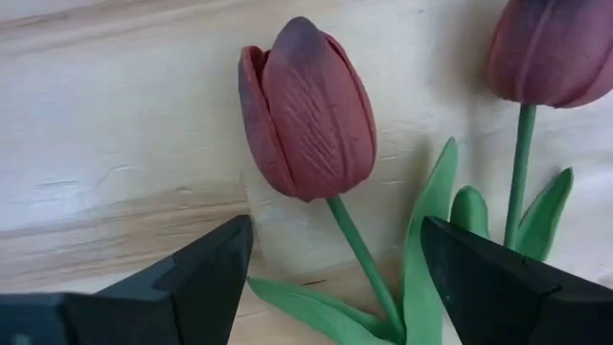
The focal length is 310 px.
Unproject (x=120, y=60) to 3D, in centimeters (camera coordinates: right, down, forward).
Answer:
(-5.5, -3.3, 8.9)

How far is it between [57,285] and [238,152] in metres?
0.074

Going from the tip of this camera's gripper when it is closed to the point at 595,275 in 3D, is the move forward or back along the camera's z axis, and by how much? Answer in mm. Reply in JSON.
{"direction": "forward", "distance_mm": 28}

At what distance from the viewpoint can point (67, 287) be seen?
0.102 metres

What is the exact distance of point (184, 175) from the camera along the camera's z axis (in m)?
0.100

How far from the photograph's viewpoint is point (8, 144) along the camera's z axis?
0.090 m

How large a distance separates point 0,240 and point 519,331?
143 millimetres

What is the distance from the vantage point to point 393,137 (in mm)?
108

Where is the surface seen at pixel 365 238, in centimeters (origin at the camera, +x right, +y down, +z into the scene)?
(2.1, 2.3, 11.5)

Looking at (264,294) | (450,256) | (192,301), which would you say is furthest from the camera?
(264,294)

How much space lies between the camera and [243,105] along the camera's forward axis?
7.9 centimetres

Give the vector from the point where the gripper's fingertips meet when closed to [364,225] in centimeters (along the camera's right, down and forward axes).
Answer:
(1.0, -0.1, 0.5)

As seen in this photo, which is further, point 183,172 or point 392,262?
point 392,262

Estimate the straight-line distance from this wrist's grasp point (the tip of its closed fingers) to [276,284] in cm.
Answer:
3.0

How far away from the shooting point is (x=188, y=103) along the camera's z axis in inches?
3.73

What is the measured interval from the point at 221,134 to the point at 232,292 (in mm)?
48

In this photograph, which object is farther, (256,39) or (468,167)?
(468,167)

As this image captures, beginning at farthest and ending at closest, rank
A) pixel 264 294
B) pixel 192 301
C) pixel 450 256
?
pixel 264 294, pixel 450 256, pixel 192 301

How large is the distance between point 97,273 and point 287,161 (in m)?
0.079

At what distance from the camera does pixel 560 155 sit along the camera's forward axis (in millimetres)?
120

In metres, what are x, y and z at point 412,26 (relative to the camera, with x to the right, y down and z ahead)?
(0.033, -0.048, 0.100)

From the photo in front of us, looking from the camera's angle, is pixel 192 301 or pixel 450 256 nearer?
pixel 192 301

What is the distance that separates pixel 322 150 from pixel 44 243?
0.094 m

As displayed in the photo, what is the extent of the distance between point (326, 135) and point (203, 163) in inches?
1.82

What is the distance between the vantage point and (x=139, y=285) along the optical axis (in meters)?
0.060

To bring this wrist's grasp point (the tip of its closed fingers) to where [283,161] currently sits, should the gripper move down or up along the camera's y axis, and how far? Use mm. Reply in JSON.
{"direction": "up", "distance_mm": 22}

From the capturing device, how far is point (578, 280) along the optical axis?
6.3 cm
